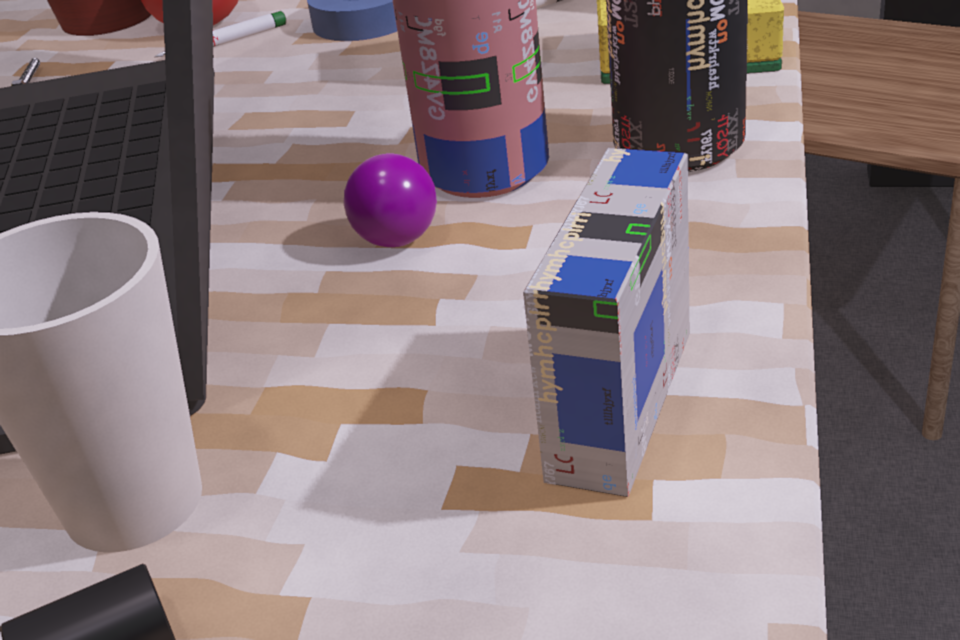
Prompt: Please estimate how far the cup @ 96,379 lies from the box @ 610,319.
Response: 14.6 centimetres

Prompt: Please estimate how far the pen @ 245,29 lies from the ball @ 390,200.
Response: 30.6 centimetres

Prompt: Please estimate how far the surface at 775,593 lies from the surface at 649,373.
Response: 8.1 centimetres

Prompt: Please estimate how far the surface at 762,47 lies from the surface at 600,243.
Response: 30.1 centimetres

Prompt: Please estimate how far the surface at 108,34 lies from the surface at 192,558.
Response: 50.9 centimetres

